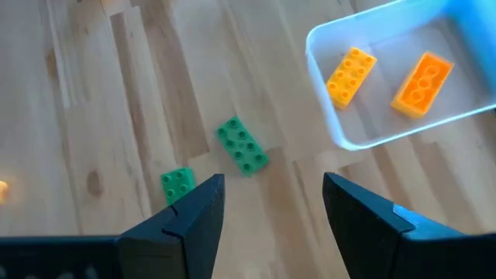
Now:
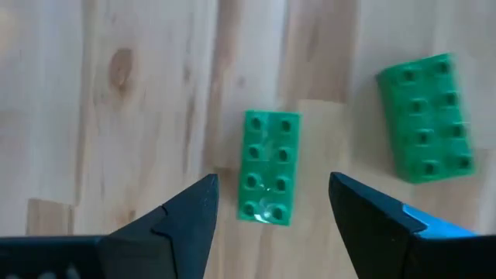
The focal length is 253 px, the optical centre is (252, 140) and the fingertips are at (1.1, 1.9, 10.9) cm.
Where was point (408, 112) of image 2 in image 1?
[229, 146]
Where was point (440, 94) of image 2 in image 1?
[237, 134]
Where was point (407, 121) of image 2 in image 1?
[229, 150]
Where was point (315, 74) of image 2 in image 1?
[190, 144]
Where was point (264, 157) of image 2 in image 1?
[175, 193]
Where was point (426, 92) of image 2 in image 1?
[231, 135]
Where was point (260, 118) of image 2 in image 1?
[167, 176]
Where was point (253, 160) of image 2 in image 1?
[171, 197]
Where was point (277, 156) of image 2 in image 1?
[180, 190]
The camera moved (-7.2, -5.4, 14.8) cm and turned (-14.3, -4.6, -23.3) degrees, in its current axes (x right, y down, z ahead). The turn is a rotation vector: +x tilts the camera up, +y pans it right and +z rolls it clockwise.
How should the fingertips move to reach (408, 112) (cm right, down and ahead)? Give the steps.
In image 1: (229, 146)
Lens distortion: small
Corrected for the turn = (229, 146) rotated by (14.3, 4.6, 23.3) degrees = (261, 78)
Disparity in x = 261 - 408 = -147 px
Pixels from centre = 261 - 252 = 9 px
Depth = (focal length * move right - pixels from centre * move ahead) / disparity = (253 * (-7.2) - 9 * 14.8) / (-147) = (-1821.6 - 133.2) / (-147) = -1954.8 / (-147) = 13.3 cm
Right of the camera = (x - centre x) * depth / focal length = (408 - 252) * 13.3 / 253 = 8.2 cm
Down from the camera = (y - centre y) * depth / focal length = (112 - 140) * 13.3 / 253 = -1.5 cm
From the fingertips = (right, down, depth) - fingertips = (8.2, -1.5, 13.3) - (1.1, 1.9, 10.9) = (7.1, -3.4, 2.4) cm
Between the fingers? no
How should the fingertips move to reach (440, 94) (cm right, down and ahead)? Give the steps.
In image 1: (237, 134)
Lens distortion: small
Corrected for the turn = (237, 134) rotated by (14.3, 4.6, 23.3) degrees = (273, 69)
Disparity in x = 273 - 440 = -167 px
Pixels from centre = 273 - 252 = 21 px
Depth = (focal length * move right - pixels from centre * move ahead) / disparity = (253 * (-7.2) - 21 * 14.8) / (-167) = (-1821.6 - 310.8) / (-167) = -2132.4 / (-167) = 12.8 cm
Right of the camera = (x - centre x) * depth / focal length = (440 - 252) * 12.8 / 253 = 9.5 cm
Down from the camera = (y - centre y) * depth / focal length = (94 - 140) * 12.8 / 253 = -2.3 cm
From the fingertips = (right, down, depth) - fingertips = (9.5, -2.3, 12.8) - (1.1, 1.9, 10.9) = (8.4, -4.2, 1.9) cm
Between the fingers? no
